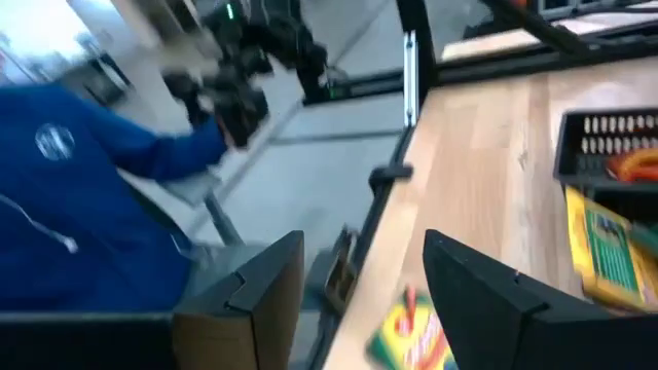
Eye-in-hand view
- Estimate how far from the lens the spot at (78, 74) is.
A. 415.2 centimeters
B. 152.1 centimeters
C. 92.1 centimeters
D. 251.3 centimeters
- A.
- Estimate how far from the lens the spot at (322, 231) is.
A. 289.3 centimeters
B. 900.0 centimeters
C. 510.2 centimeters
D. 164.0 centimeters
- D.
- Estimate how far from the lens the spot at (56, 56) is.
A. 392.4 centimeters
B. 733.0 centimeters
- A.
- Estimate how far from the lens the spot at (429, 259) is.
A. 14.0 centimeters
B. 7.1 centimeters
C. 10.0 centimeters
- C.
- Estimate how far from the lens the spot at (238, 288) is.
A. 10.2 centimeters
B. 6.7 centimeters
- B.
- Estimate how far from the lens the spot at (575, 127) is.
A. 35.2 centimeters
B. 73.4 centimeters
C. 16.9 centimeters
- A.
